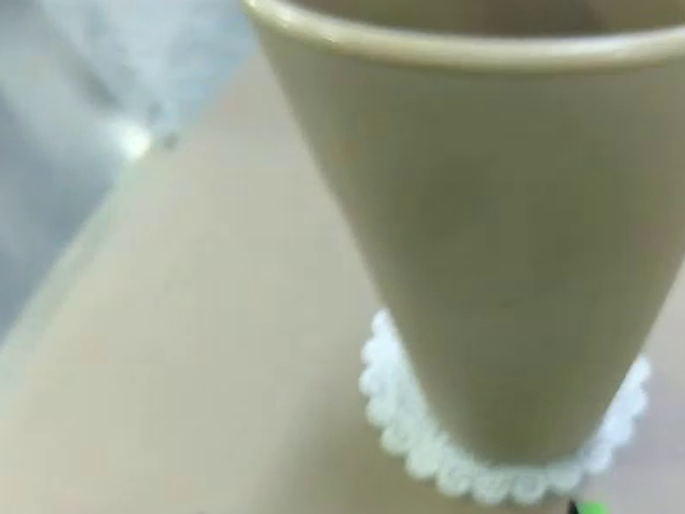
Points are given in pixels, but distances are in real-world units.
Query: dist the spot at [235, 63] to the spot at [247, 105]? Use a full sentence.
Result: The vector from the spot at [235, 63] to the spot at [247, 105] has a length of 0.328 meters.
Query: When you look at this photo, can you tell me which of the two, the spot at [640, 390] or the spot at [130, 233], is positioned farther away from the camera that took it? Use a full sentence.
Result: Of the spot at [640, 390] and the spot at [130, 233], the more remote from the camera is the spot at [130, 233].
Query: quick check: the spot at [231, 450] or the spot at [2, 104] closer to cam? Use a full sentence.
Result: Of the spot at [231, 450] and the spot at [2, 104], the one in front from the camera's view is the spot at [231, 450].
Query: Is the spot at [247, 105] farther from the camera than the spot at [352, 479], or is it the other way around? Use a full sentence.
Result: For the spot at [247, 105] versus the spot at [352, 479], the deeper object is the spot at [247, 105].
